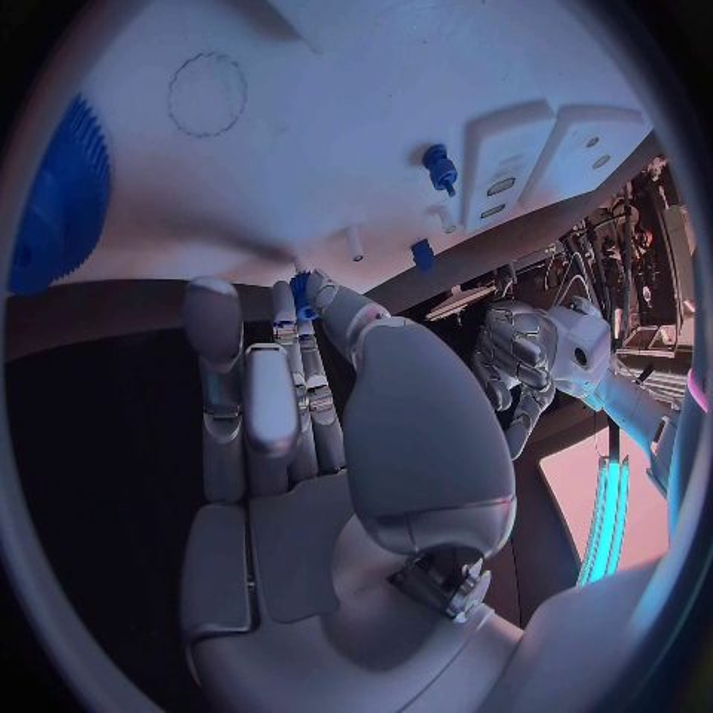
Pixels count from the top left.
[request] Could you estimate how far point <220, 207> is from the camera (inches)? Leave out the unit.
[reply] 2.6
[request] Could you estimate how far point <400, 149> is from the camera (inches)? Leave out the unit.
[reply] 2.9
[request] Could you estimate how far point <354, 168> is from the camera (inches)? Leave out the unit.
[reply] 3.1
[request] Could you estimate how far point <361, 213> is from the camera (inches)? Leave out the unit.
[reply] 4.5
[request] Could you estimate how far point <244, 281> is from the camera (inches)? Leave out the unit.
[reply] 5.1
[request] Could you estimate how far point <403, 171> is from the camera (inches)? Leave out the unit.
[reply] 3.5
